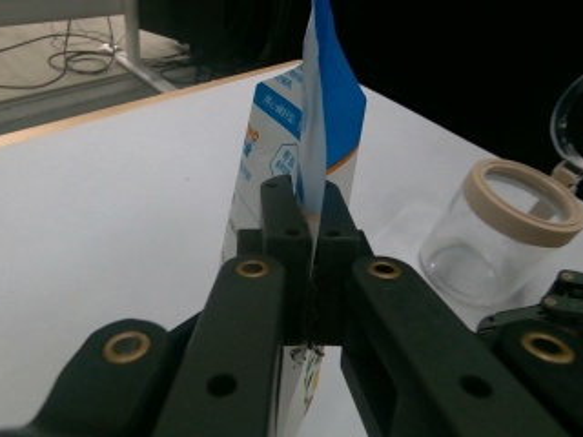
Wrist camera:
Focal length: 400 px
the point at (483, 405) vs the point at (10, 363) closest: the point at (483, 405)
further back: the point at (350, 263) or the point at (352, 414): the point at (352, 414)
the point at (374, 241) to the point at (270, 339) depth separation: 30 cm
